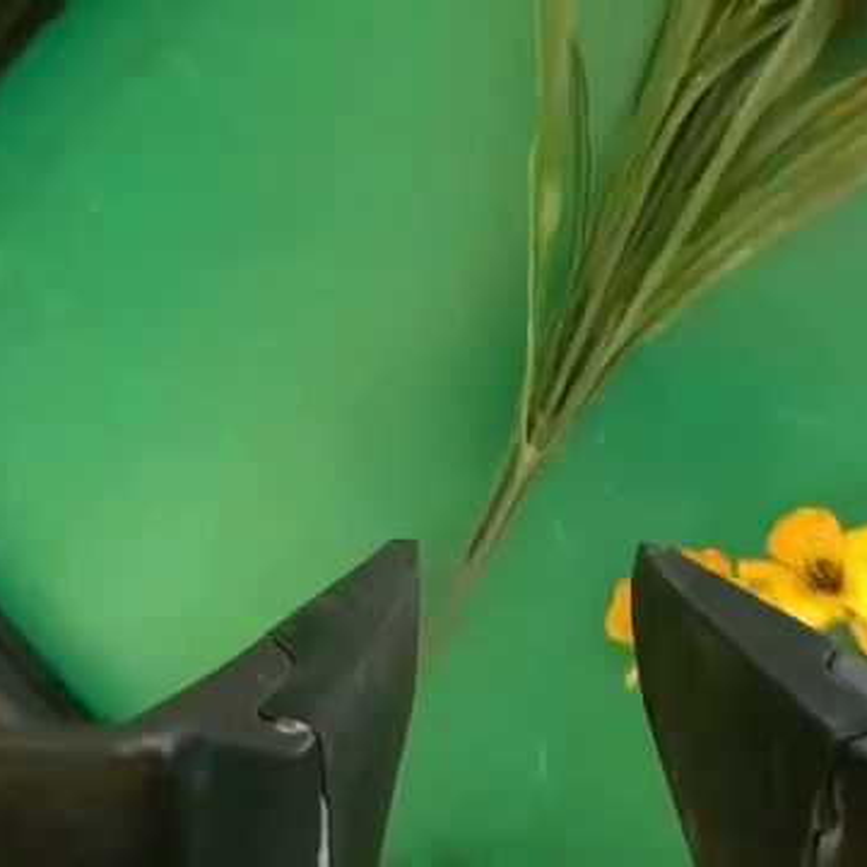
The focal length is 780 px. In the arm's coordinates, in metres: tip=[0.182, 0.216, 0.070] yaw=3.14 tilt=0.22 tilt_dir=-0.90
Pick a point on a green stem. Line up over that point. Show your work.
Green stem: at (511, 470)
Going straight down, the gripper lands at: (547, 463)
Gap right in the picture ≈ -0.009 m
Gap up in the picture ≈ -0.002 m
Picture right, in the arm's axes = (cos(yaw), sin(yaw)) = (cos(3.14), sin(3.14)) = (-1.000, 0.002)
Picture up, in the arm's axes = (-sin(yaw), cos(yaw)) = (-0.002, -1.000)
Move = gap right × picture right + gap up × picture up = -0.009 × (-1.000, 0.002) + (-0.002) × (-0.002, -1.000) = (0.009, 0.002) m
New position = tip + move = (0.182, 0.216) + (0.009, 0.002) = (0.191, 0.218) m
Distance to move = √(0.009² + 0.002²) = 0.009 m
Lined up before the move (within 0.02 m)? 0.009 < 0.02, so yes
